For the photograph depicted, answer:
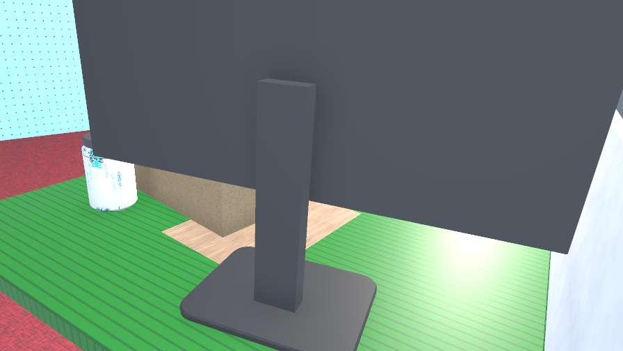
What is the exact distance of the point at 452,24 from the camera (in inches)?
14.09

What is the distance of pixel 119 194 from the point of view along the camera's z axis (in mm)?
715

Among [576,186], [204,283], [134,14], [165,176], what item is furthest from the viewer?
[165,176]

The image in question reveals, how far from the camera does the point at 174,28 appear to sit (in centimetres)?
45.4

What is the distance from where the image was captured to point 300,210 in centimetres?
44.2

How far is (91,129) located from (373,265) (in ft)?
1.450

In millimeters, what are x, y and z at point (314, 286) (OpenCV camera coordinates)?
(4, 148, 542)

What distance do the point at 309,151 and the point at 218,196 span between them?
26.3 centimetres

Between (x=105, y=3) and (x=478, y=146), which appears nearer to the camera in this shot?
(x=478, y=146)

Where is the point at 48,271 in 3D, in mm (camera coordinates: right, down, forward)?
(-359, 130, 553)

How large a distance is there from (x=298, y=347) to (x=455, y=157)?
0.850 feet

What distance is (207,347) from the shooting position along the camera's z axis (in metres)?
0.445

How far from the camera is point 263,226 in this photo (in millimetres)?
466

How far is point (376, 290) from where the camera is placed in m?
0.545

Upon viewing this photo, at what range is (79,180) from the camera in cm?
84.4

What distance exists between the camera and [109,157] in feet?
1.804

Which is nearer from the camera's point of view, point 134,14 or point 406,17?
point 406,17

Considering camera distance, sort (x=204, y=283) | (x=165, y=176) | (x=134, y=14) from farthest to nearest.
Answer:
1. (x=165, y=176)
2. (x=204, y=283)
3. (x=134, y=14)

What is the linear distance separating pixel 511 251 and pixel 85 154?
73.6 cm

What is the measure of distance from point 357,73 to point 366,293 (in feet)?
0.952

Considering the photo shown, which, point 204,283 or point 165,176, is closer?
point 204,283

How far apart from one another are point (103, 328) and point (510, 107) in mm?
487

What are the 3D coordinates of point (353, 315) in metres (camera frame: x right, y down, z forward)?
(0.051, 0.170, 0.492)
